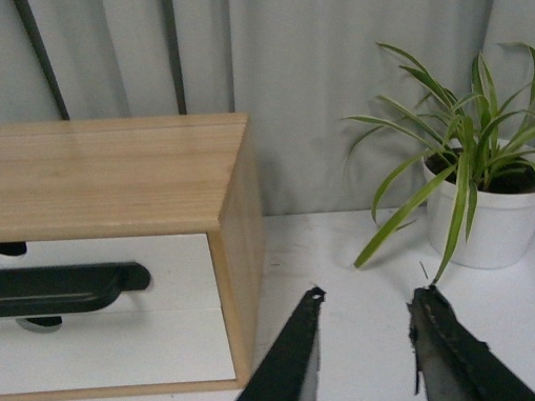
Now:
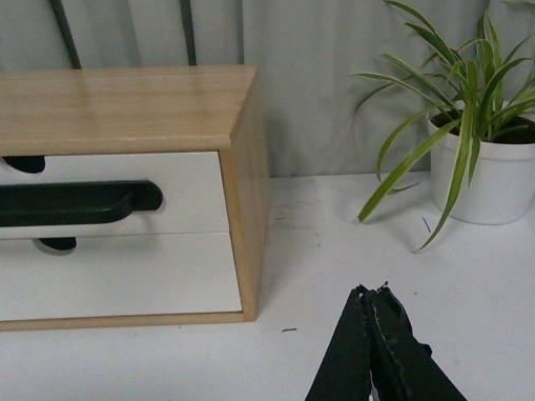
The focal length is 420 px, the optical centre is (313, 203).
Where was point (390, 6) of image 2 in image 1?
[383, 49]
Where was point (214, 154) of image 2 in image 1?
[203, 236]
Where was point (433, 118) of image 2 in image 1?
[429, 159]
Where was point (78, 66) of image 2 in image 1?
[65, 115]
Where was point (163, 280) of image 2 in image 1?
[154, 353]
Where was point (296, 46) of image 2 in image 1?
[288, 89]
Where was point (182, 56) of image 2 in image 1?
[171, 101]
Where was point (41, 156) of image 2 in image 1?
[22, 242]
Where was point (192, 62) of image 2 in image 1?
[182, 108]
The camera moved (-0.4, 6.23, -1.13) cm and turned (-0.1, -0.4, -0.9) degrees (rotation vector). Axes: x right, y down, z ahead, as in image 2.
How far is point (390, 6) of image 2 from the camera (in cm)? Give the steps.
Match in image 1: (383, 49)
Lens distortion: small
Without the rotation = (383, 49) rotated by (0.1, 0.4, 0.9) degrees = (388, 49)
Disparity in y = 49 - 6 = 43 px
Pixels from centre = 49 - 203 = -154 px
Depth = (focal length * move down - pixels from centre * move ahead) / disparity = (420 * 6.23 - (-154) * (-1.13)) / 43 = (2616.6 - 174.02) / 43 = 2442.58 / 43 = 56.8 cm
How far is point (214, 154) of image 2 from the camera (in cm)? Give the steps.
Match in image 1: (203, 236)
Lens distortion: small
Without the rotation = (203, 236) rotated by (0.1, 0.4, 0.9) degrees = (206, 233)
Disparity in y = 233 - 154 = 79 px
Pixels from centre = 233 - 203 = 30 px
Depth = (focal length * move down - pixels from centre * move ahead) / disparity = (420 * 6.23 - 30 * (-1.13)) / 79 = (2616.6 - (-33.9)) / 79 = 2650.5 / 79 = 33.6 cm
